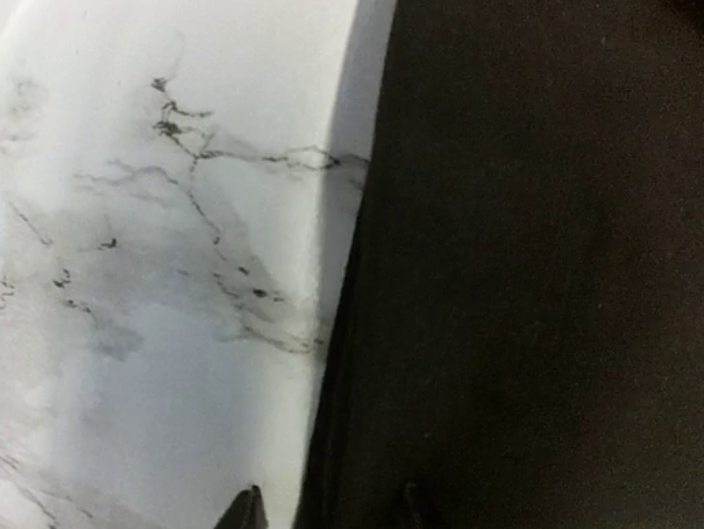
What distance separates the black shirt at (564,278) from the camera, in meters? Estimated at 0.094 meters.
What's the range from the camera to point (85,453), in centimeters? It's 8.7 centimeters away.
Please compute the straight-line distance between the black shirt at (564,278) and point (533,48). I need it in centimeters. Just about 5.2 centimeters.
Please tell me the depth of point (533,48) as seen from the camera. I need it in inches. Approximately 3.6 inches.
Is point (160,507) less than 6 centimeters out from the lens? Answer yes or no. No.
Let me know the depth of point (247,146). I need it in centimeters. I'd estimate 9.0 centimeters.
